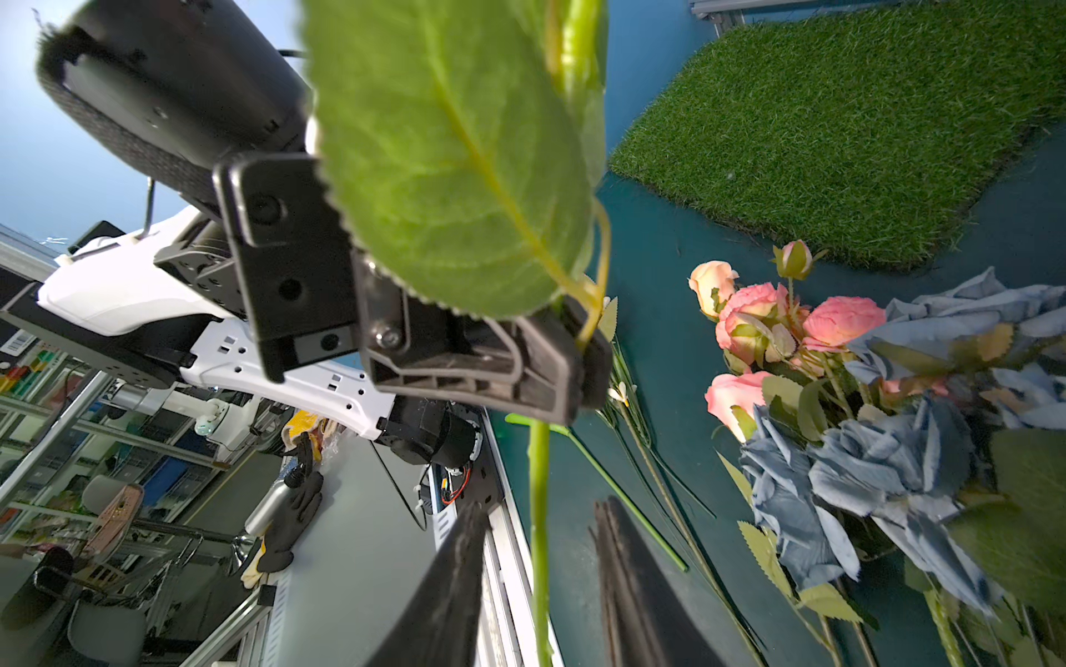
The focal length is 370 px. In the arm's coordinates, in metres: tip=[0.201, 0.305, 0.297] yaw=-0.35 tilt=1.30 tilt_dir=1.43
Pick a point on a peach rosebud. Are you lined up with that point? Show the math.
Peach rosebud: pixel (712, 276)
Going straight down, the gripper lands at: (770, 641)
Offset right in the picture ≈ 0.062 m, ignoring height (the point only appears left of the landing spot because of the viewpoint)
Offset up in the picture ≈ 0.275 m
Picture right, in the arm's axes = (cos(yaw), sin(yaw)) = (cos(-0.35), sin(-0.35)) = (0.939, -0.343)
Picture up, in the arm's axes = (-sin(yaw), cos(yaw)) = (0.343, 0.939)
Move = offset right × picture right + offset up × picture up = 0.062 × (0.939, -0.343) + 0.275 × (0.343, 0.939) = (0.153, 0.237) m
Goal = tip + move = (0.201, 0.305) + (0.153, 0.237) = (0.354, 0.542) m
Distance to move = √(0.153² + 0.237²) = 0.282 m
Lined up (within 0.02 m)? 0.282 ≥ 0.02, so no
